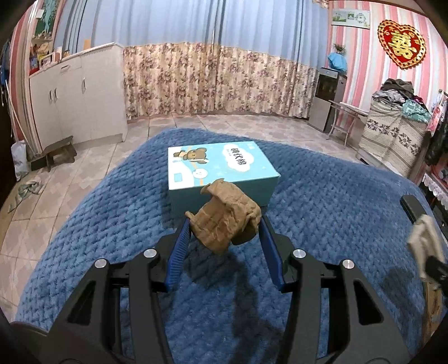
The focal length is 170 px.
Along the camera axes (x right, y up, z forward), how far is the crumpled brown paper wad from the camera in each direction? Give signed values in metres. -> 0.002, -0.027, 0.107
